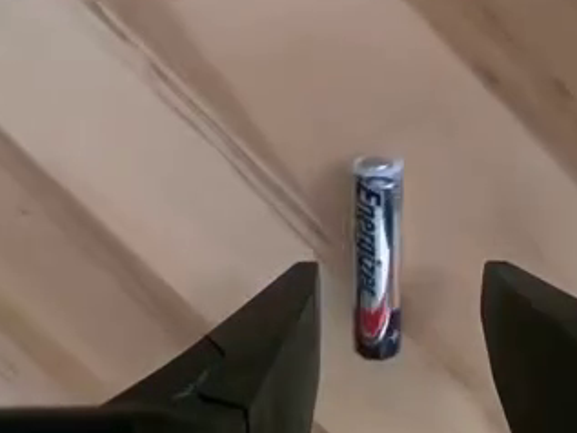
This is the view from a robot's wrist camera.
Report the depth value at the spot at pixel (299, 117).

Approximately 120mm

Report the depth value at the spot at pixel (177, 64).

Approximately 125mm

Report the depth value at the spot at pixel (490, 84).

Approximately 103mm

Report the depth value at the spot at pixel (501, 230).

Approximately 115mm

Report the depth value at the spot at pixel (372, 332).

Approximately 125mm

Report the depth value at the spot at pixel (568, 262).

Approximately 113mm

